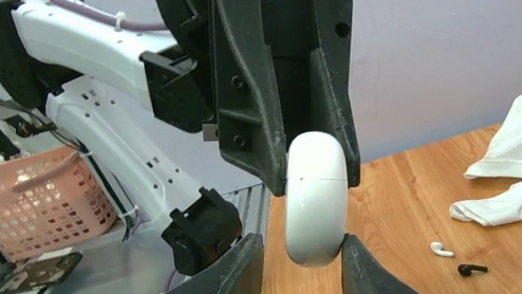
range to the white earbud at (441, 250) from gripper tips:
407 millimeters.
end effector tip to the black earbud at (471, 270) distance:
381 millimeters.
